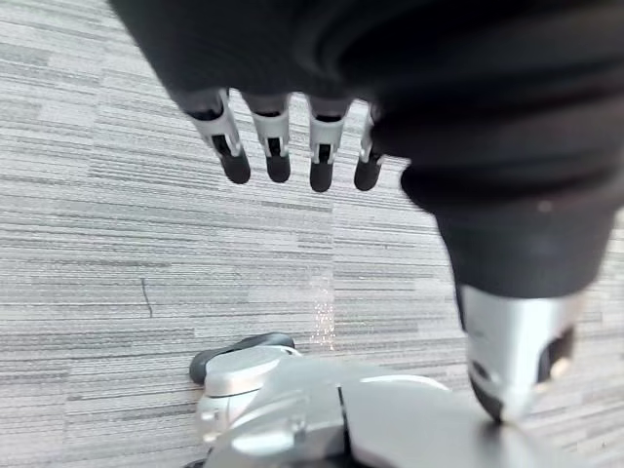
How far off is pixel x=279, y=374 from whoever took this picture?
Approx. 336mm
Can you estimate how far pixel x=65, y=328 is from pixel x=171, y=247?
Approx. 192mm
Camera-wise, pixel x=146, y=316 or pixel x=587, y=421, which is closer?
Pixel x=146, y=316
Tell me the distance between pixel x=83, y=353 and pixel x=70, y=206.
Approx. 235mm
How far away from the viewer does pixel x=171, y=247 sit?
Approx. 509mm
How far is pixel x=279, y=374 located from pixel x=587, y=421?
Approx. 992mm
How far is pixel x=65, y=328 from where the picture was taken?
Approx. 456mm
